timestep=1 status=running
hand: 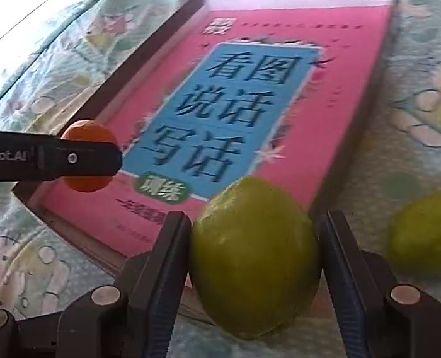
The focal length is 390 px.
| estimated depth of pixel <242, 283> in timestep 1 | 0.099 m |
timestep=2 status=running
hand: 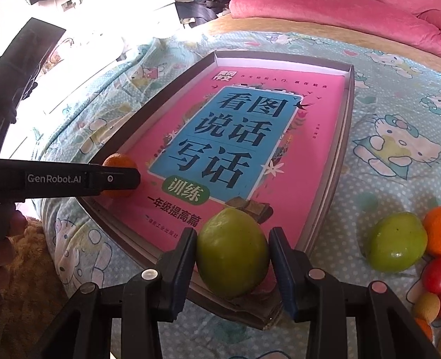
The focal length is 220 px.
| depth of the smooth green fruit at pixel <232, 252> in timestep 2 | 0.094 m |
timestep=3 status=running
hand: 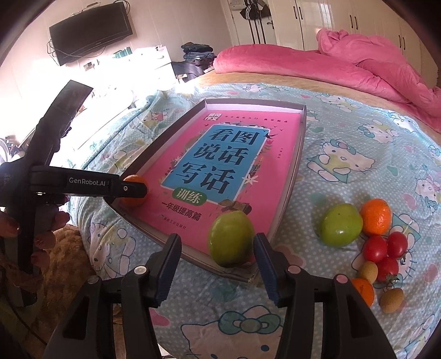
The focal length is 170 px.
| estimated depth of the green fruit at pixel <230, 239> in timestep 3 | 0.124 m |
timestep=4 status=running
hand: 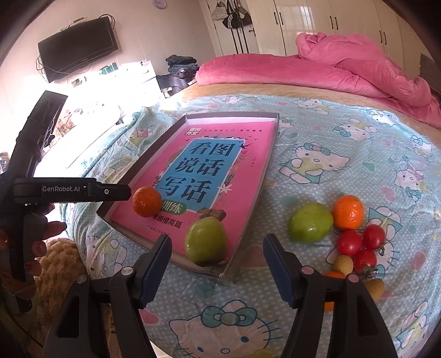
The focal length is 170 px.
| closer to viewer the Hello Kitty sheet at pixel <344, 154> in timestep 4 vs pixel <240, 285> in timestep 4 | Pixel <240, 285> in timestep 4 |
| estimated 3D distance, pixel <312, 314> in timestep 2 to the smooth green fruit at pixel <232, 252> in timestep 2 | 0.046 m |
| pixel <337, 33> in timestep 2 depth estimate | 0.388 m |
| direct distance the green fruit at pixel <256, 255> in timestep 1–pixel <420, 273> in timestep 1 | 0.120 m |
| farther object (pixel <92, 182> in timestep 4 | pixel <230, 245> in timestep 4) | Pixel <230, 245> in timestep 4 |
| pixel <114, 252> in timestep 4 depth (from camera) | 0.204 m |
